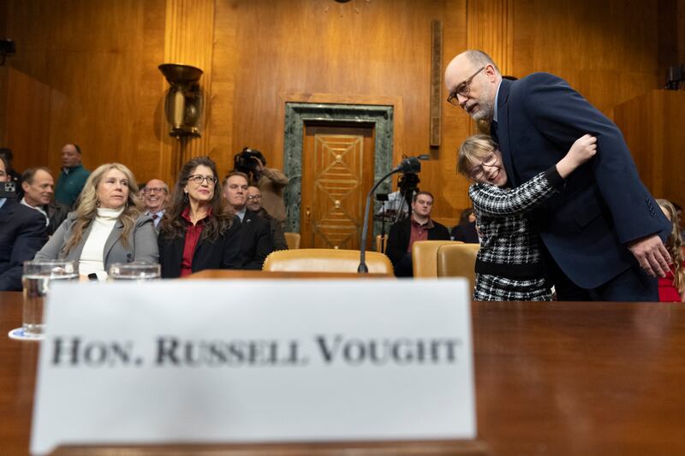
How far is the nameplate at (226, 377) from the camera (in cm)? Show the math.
Opposite edges: (38, 368), (473, 351)
Actual size ~ 24.0 cm
Apparent size = sqrt((473 - 38)**2 + (368 - 351)**2) = 435 px
Focal length ~ 550 px
Depth = focal length * actual size / apparent size = 550 * 24.0 / 435 = 30.3 cm
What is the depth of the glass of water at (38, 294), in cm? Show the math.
Opposite edges: (39, 260), (39, 340)
Actual size ~ 11.9 cm
Apparent size = 340 - 260 = 80 px
Depth = focal length * actual size / apparent size = 550 * 11.9 / 80 = 81.8 cm
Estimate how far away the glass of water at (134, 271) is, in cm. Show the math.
Opposite edges: (108, 271), (160, 270)
Actual size ~ 6.8 cm
Apparent size = sqrt((160 - 108)**2 + (271 - 270)**2) = 52 px
Depth = focal length * actual size / apparent size = 550 * 6.8 / 52 = 71.9 cm
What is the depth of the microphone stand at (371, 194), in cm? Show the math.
Opposite edges: (399, 164), (359, 273)
Actual size ~ 30.2 cm
Apparent size = sqrt((399 - 359)**2 + (273 - 164)**2) = 116 px
Depth = focal length * actual size / apparent size = 550 * 30.2 / 116 = 143.2 cm
